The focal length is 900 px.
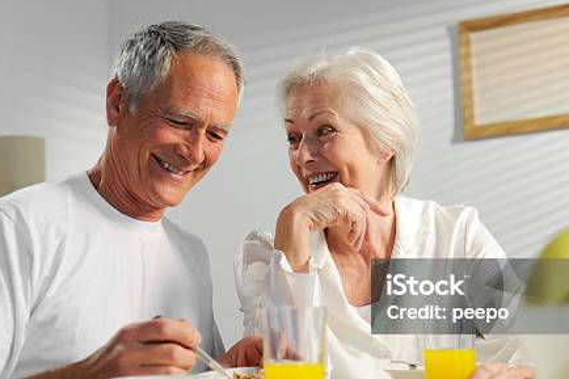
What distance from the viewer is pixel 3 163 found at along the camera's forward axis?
350 cm

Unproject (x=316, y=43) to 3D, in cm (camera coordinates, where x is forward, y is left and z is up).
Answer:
(376, -13, 61)

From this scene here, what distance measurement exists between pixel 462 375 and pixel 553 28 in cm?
221

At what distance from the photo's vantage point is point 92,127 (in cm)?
415

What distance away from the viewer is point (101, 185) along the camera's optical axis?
184 cm

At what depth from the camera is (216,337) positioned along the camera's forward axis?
1.92 meters

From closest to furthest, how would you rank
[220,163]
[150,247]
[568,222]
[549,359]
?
1. [549,359]
2. [150,247]
3. [568,222]
4. [220,163]

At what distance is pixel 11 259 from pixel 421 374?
0.74m

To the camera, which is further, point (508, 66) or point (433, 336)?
point (508, 66)

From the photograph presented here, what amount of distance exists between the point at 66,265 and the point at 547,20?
2183 mm

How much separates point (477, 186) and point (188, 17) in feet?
5.25

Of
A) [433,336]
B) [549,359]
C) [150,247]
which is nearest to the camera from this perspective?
[549,359]

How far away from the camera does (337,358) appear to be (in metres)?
1.74

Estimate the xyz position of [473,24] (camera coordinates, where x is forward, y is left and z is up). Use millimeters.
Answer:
(3350, -705, 615)

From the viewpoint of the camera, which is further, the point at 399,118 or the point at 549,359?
the point at 399,118

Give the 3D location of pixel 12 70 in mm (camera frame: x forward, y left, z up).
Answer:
(3809, 1143, 501)

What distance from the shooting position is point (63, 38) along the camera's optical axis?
407 cm

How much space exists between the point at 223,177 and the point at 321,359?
2.88 m

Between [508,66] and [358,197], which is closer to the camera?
[358,197]

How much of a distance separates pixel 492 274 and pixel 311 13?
2.00 metres

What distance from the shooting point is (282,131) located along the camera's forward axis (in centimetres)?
381

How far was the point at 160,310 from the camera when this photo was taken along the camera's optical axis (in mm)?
1804

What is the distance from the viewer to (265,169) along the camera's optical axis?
3.80m
